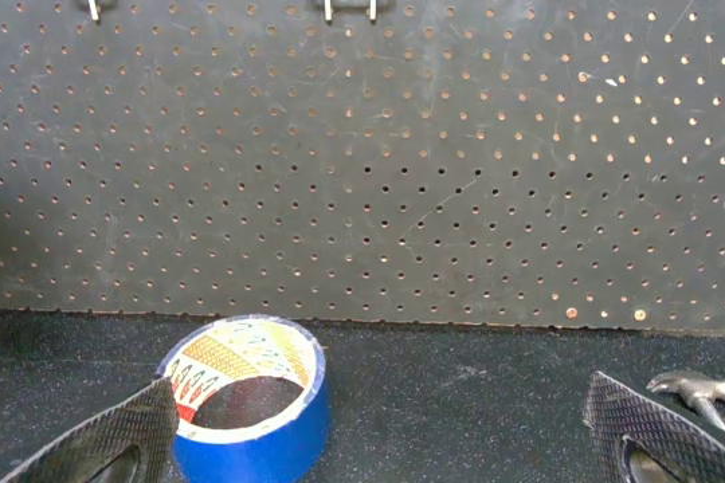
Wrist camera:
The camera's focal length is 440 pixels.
The side offset from the fingertips to the blue tape roll at (243, 391) works out to 92 mm to the left.
The z-distance from the camera to the hammer at (702, 391) is 259 mm.
The approach-axis offset between the TCP and the blue tape roll at (243, 391) is 129 mm.
Relative to the jaws, the side-to-side position of the hammer at (702, 391) is 188 mm to the right.
To aim directly at the hammer at (702, 391), the end effector must shift, in its own camera frame, down.
